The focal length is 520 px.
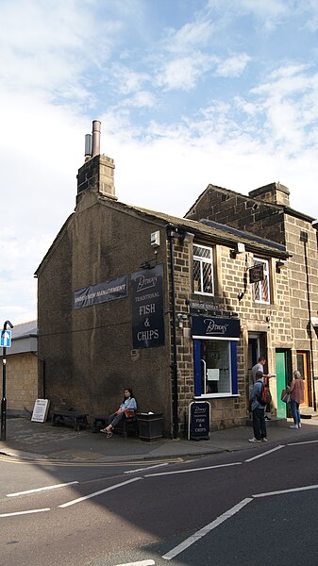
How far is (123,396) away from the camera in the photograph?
15.1 m

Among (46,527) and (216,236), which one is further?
(216,236)

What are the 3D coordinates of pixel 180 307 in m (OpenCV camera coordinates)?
(0.59, 0.68, 14.07)

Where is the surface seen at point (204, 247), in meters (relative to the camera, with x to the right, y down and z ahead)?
(1.36, -1.06, 15.55)

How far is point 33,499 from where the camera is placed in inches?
302

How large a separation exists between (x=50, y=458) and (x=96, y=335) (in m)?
5.52

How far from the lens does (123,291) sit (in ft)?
51.3

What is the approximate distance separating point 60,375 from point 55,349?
1053 mm

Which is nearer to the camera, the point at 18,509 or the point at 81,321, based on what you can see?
the point at 18,509

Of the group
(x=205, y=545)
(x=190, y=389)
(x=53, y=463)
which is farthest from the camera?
(x=190, y=389)

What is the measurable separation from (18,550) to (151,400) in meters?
8.87

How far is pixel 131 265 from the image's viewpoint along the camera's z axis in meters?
15.4

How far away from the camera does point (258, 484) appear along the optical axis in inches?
308

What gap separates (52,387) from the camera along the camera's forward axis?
1858 cm

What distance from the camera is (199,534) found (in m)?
5.50

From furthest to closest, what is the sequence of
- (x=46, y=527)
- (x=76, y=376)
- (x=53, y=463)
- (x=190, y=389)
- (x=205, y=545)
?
(x=76, y=376) > (x=190, y=389) > (x=53, y=463) > (x=46, y=527) > (x=205, y=545)

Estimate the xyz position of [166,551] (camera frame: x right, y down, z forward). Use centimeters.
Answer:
(7, 260, 502)

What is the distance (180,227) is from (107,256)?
3302 mm

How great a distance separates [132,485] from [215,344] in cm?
735

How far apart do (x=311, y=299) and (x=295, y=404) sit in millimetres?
6021

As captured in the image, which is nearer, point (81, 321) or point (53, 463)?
point (53, 463)

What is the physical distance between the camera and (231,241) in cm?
1584

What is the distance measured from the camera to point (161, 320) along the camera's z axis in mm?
14023
